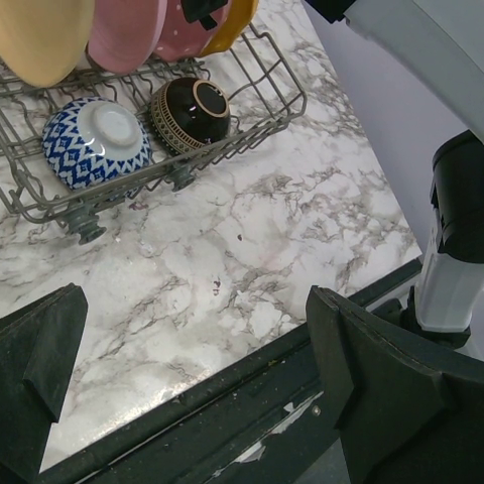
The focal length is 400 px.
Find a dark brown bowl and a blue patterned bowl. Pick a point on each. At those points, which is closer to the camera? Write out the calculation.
Dark brown bowl: at (191, 108), depth ≈ 46.8 cm
Blue patterned bowl: at (94, 141), depth ≈ 38.2 cm
Compare the depths: 38.2 < 46.8
Closer: blue patterned bowl
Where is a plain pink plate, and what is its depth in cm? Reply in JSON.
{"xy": [127, 27], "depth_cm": 43.1}
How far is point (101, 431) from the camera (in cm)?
35.8
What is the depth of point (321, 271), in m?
0.602
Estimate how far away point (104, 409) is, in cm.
36.5
